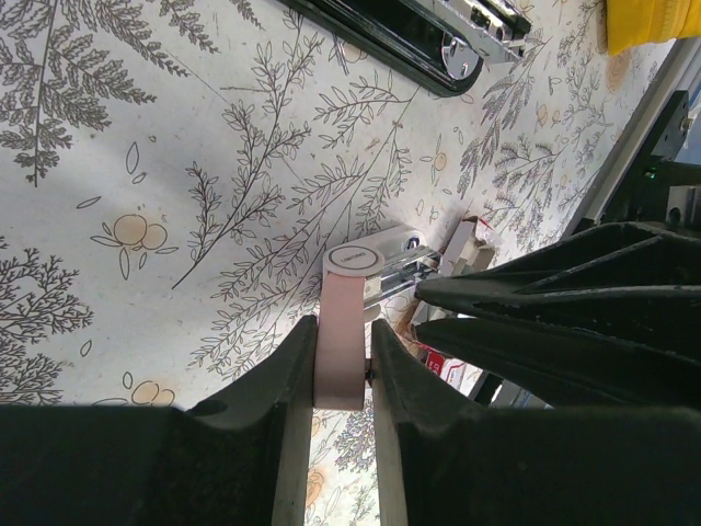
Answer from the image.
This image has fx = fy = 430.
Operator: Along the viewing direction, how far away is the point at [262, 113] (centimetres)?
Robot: Around 15.0 cm
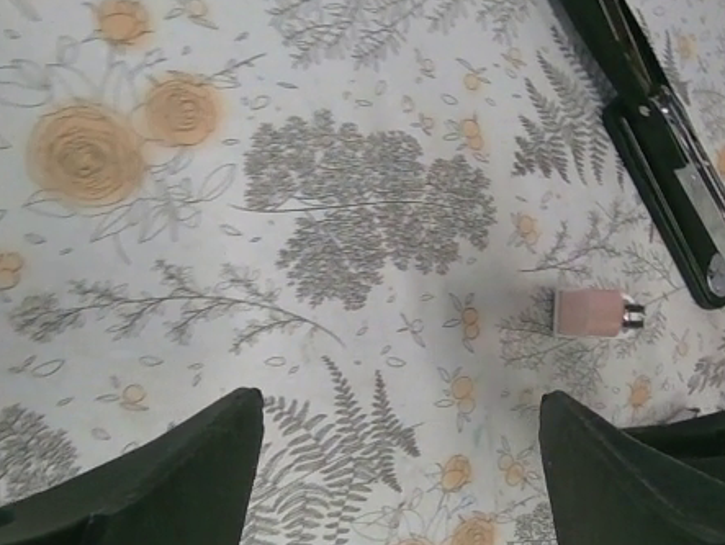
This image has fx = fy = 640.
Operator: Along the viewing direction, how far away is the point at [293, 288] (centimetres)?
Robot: Around 28.6 cm
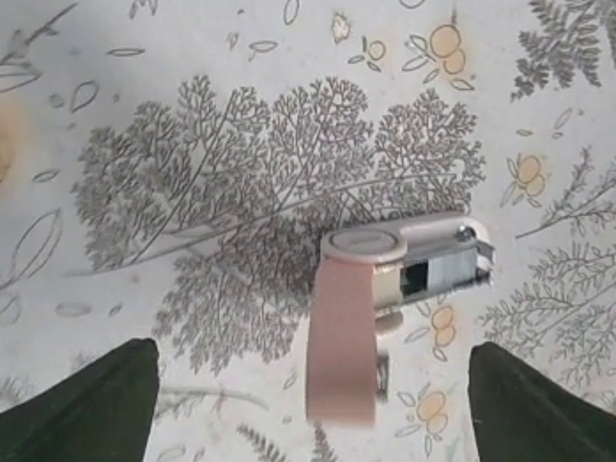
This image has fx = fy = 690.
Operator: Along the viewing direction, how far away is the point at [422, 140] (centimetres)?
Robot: Around 22.1 cm
